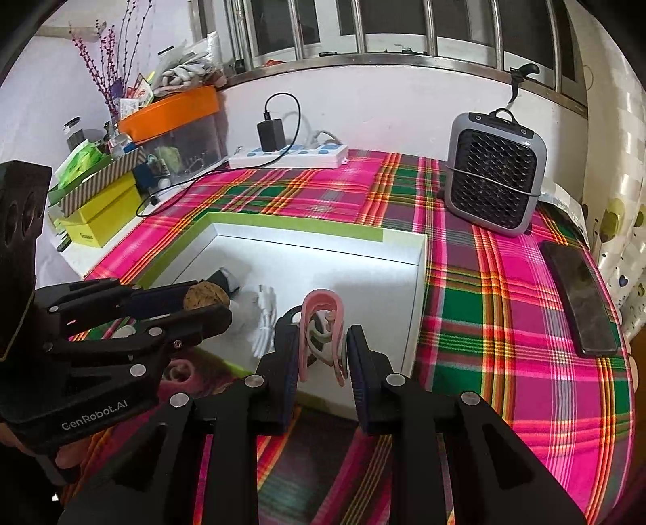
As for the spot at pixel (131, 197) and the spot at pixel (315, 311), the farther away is the spot at pixel (131, 197).
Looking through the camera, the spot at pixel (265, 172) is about 451 mm away.
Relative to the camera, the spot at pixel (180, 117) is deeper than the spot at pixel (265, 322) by 210 mm.
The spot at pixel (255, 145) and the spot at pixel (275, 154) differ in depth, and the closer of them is the spot at pixel (275, 154).
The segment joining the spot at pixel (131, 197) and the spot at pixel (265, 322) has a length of 457 mm.
